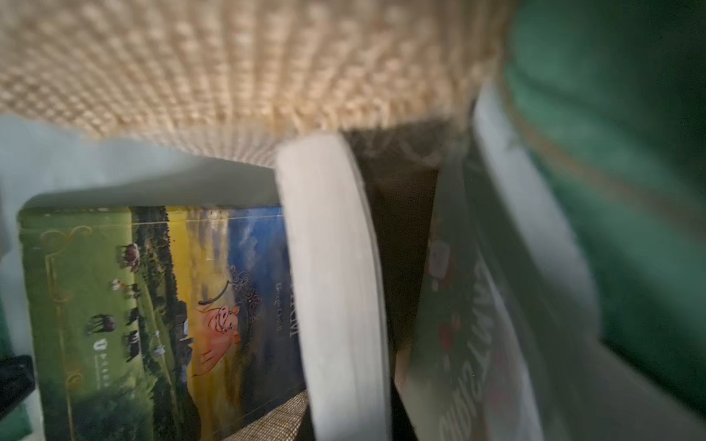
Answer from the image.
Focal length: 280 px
What's the z-distance of the Animal Farm book at pixel <153, 310> from the camera? Reply in plain English.
=> It's about 5.6 in away.
